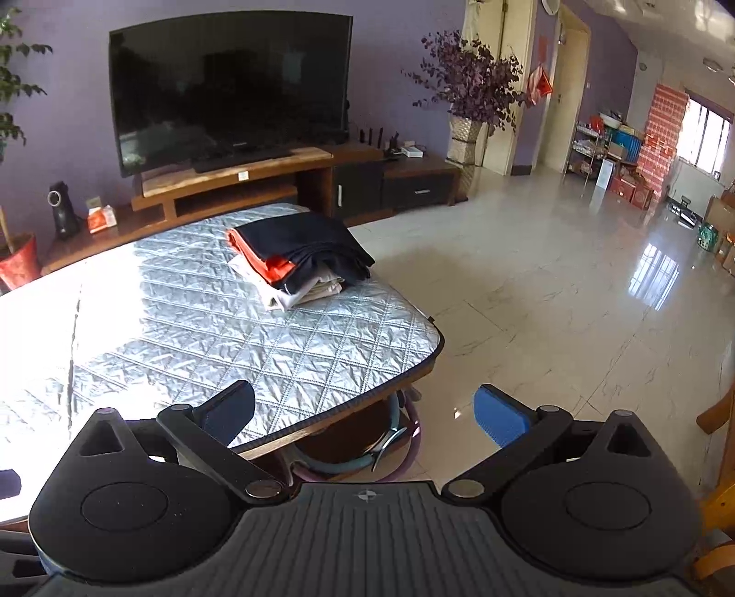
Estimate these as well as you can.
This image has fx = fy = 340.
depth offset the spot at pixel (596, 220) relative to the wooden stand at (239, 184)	96 centimetres
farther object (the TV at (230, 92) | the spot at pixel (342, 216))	the spot at pixel (342, 216)
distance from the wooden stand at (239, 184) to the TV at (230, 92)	41 centimetres
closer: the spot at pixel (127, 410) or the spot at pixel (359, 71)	the spot at pixel (127, 410)
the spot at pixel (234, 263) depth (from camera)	60 centimetres
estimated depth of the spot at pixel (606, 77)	294 centimetres
